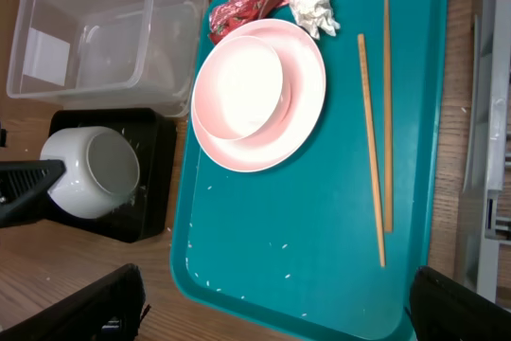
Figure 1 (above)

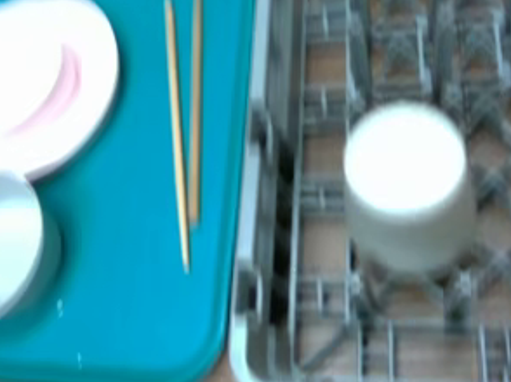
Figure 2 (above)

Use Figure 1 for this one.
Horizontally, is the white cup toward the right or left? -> left
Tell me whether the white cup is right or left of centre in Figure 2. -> right
